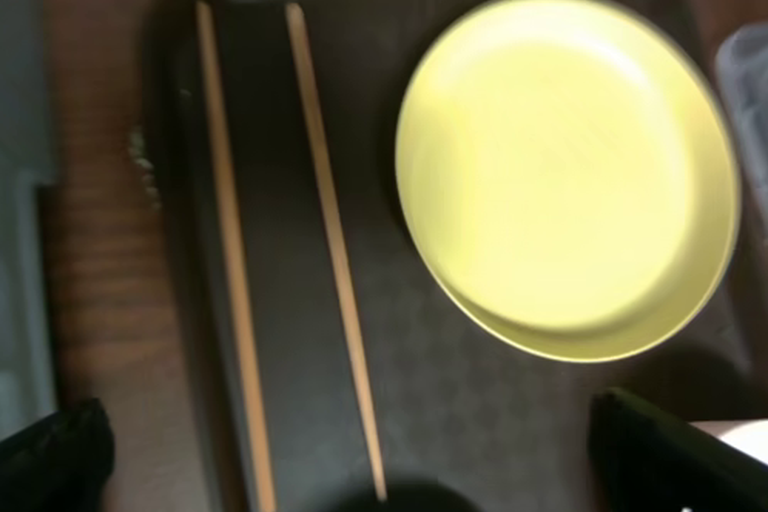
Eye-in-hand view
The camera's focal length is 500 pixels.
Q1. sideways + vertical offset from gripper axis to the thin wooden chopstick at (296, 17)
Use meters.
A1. It's 0.023 m left and 0.064 m up in the gripper's frame.

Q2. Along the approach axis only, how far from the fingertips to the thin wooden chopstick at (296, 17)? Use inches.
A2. About 8.0 in along the axis.

